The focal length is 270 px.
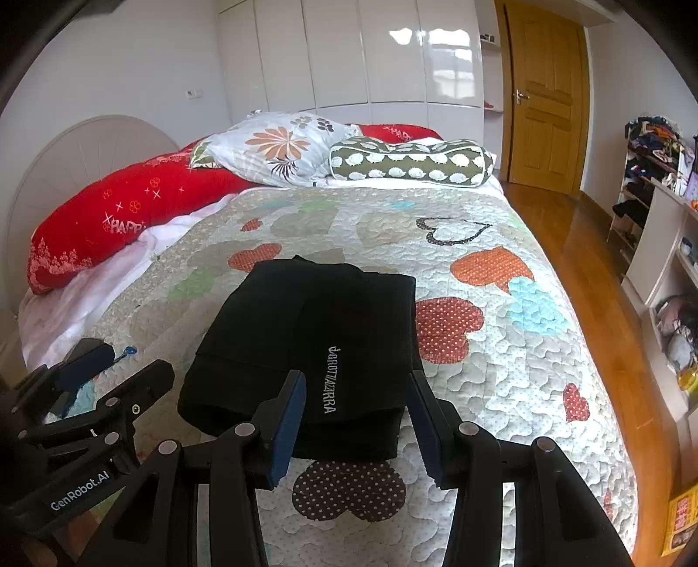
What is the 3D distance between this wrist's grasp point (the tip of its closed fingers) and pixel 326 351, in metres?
0.09

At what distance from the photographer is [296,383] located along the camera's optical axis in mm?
106

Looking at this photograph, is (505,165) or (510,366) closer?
(510,366)

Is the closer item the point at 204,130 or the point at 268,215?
the point at 268,215

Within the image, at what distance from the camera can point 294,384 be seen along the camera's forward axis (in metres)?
0.10

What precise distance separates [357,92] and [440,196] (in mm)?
1704

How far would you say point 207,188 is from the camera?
65.1 centimetres

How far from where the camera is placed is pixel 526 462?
0.06m

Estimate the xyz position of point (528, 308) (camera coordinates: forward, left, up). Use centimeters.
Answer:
(25.6, -19.9, 0.1)

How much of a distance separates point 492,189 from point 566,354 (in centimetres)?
58.0

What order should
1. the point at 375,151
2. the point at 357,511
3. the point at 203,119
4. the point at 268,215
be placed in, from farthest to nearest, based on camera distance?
the point at 203,119 → the point at 375,151 → the point at 268,215 → the point at 357,511

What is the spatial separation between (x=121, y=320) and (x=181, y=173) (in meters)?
0.51

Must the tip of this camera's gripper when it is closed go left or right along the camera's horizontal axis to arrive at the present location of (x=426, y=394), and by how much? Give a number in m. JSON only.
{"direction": "right", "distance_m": 0.027}

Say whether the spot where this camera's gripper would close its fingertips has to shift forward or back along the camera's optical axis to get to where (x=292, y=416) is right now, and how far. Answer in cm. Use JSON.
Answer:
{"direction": "back", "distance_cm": 3.7}

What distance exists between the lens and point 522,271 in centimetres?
29.2

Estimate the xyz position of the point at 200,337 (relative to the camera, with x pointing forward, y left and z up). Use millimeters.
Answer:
(283, 177, -33)

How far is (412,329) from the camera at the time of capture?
0.22m

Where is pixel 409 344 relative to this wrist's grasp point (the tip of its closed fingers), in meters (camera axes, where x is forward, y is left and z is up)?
(0.080, -0.046, 0.009)

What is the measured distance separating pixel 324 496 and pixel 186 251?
51.0 centimetres

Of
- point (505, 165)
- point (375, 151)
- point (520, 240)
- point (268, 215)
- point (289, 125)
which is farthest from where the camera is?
point (505, 165)

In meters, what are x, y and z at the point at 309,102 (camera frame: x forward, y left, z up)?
(1.631, 0.324, 1.616)

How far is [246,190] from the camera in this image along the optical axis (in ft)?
2.29

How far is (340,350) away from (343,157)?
56.0 centimetres

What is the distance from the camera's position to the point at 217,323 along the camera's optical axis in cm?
23.0

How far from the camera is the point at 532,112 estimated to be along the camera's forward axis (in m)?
1.54

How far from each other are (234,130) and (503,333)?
2.834 ft

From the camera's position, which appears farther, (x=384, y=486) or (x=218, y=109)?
(x=218, y=109)
